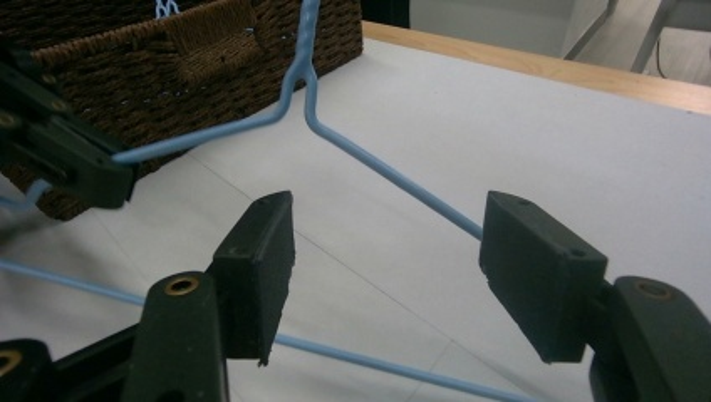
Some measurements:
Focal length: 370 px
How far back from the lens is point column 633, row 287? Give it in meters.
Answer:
Point column 633, row 287 sits about 0.067 m away.
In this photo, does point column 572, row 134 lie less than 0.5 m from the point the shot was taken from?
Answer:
yes
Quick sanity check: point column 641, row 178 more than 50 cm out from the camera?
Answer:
no
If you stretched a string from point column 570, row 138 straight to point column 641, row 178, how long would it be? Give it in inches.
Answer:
Somewhere around 2.4 in.
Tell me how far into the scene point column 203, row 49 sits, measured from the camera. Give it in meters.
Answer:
Maybe 0.313 m.
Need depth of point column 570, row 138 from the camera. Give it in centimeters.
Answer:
Point column 570, row 138 sits about 30.2 cm away.
